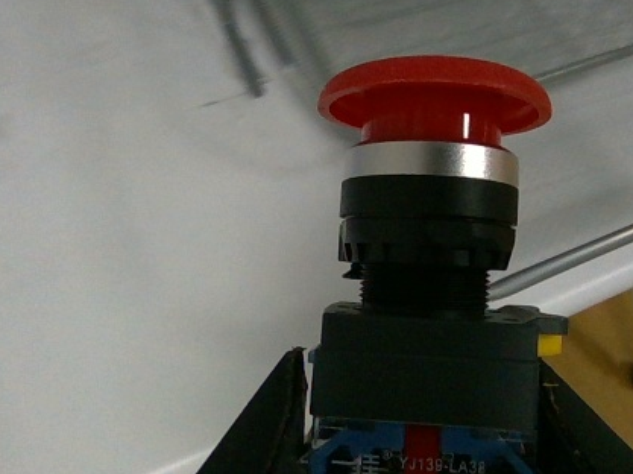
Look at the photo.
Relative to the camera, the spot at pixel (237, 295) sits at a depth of 0.31 m.
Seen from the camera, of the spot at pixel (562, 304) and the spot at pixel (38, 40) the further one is the spot at pixel (38, 40).
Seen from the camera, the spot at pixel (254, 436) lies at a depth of 0.08 m.
